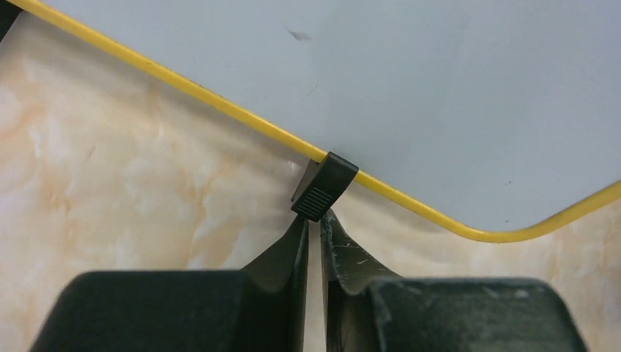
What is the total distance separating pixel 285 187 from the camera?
0.502 feet

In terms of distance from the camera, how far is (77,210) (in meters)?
0.138

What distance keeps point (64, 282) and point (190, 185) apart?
0.223 ft

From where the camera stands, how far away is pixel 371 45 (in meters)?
0.115

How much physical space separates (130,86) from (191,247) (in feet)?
0.255

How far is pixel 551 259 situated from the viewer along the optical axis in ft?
0.582

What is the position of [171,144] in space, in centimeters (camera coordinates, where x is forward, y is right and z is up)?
(14.4, -6.6, 1.5)

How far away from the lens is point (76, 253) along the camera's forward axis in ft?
0.452

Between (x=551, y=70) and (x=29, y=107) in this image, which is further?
(x=29, y=107)

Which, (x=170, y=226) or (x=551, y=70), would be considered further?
(x=170, y=226)

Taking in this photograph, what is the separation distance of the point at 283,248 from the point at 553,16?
0.377ft

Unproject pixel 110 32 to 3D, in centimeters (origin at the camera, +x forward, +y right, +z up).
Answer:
(12.7, -8.3, 5.8)

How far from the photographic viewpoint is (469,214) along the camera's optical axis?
0.139 m

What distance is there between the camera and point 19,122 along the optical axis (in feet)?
0.440

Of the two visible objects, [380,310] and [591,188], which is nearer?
[380,310]

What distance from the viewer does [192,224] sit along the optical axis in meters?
0.146

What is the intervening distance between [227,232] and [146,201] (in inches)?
1.53
